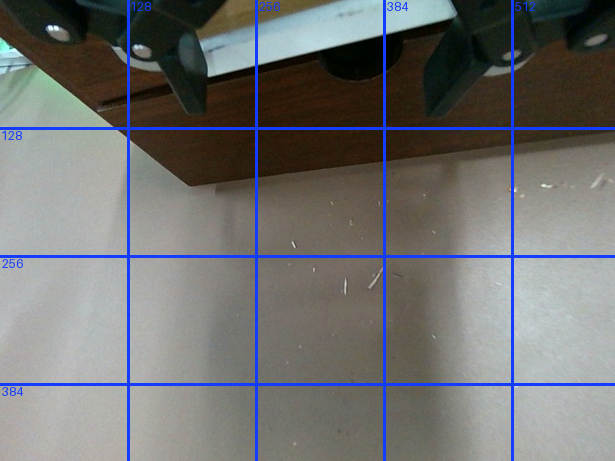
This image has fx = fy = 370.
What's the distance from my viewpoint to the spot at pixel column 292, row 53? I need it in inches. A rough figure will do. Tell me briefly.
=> 6 in.
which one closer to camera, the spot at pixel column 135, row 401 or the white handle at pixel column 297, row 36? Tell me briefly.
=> The white handle at pixel column 297, row 36, I think.
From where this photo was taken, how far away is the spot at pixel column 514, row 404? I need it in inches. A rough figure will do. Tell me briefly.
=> The spot at pixel column 514, row 404 sits about 8 in away.
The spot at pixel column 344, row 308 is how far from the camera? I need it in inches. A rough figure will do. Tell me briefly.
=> Approximately 10 in.
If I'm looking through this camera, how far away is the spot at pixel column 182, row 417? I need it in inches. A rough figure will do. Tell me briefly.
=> Roughly 10 in from the viewpoint.
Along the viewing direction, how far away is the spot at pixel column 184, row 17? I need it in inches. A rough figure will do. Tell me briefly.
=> Roughly 3 in.
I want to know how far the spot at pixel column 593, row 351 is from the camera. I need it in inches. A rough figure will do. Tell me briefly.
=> It's roughly 8 in from the lens.
